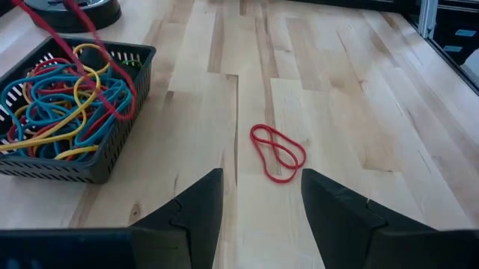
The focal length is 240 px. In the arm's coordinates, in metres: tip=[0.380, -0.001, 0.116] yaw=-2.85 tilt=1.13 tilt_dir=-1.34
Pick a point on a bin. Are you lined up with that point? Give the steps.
Bin: at (71, 112)
Going straight down, the gripper lands at: (240, 258)
Gap right in the picture ≈ -0.144 m
Gap up in the picture ≈ 0.088 m
Picture right, in the arm's axes = (cos(yaw), sin(yaw)) = (cos(-2.85), sin(-2.85)) = (-0.958, -0.287)
Picture up, in the arm's axes = (-sin(yaw), cos(yaw)) = (0.287, -0.958)
Move = gap right * picture right + gap up * picture up = -0.144 * (-0.958, -0.287) + 0.088 * (0.287, -0.958) = (0.163, -0.043) m
Goal = tip + move = (0.380, -0.001) + (0.163, -0.043) = (0.543, -0.044) m
Length of the move = sqrt(0.163^2 + (-0.043)^2) = 0.169 m
Lined up (within 0.02 m)? 0.169 >= 0.02, so no
